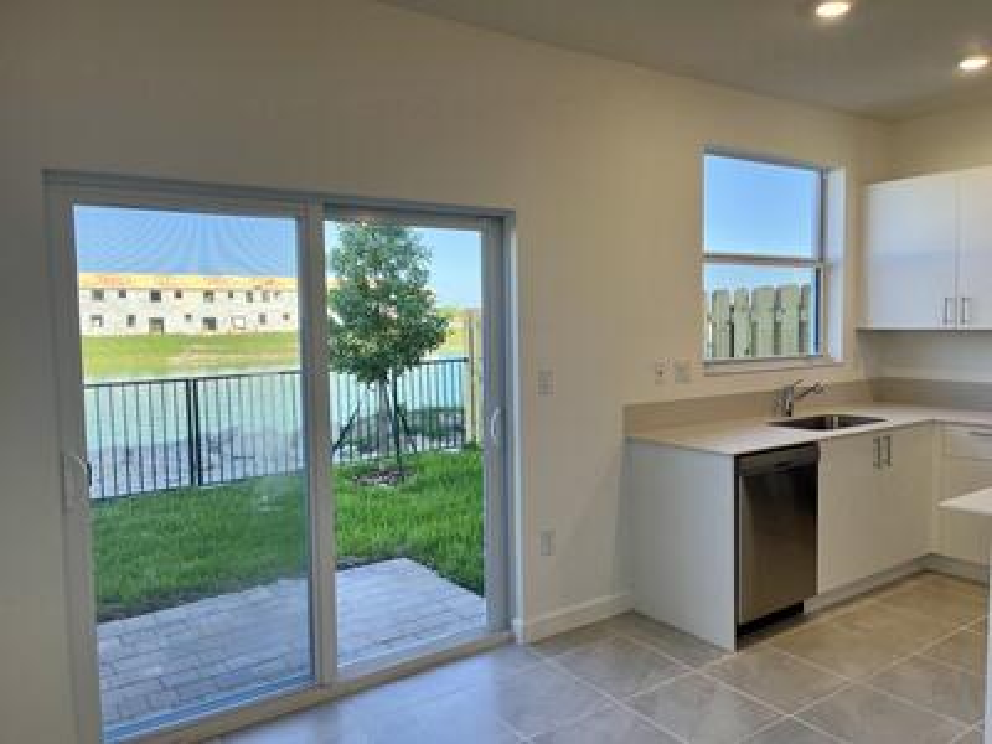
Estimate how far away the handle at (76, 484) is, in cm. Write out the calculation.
Edges: (71, 451), (71, 509)
Real span ≈ 19.2 cm
Span in pixels = 509 − 451 = 58 px
Focal length ≈ 750 px
Depth = focal length × real span / span in pixels = 750 × 19.2 / 58 = 248.3 cm
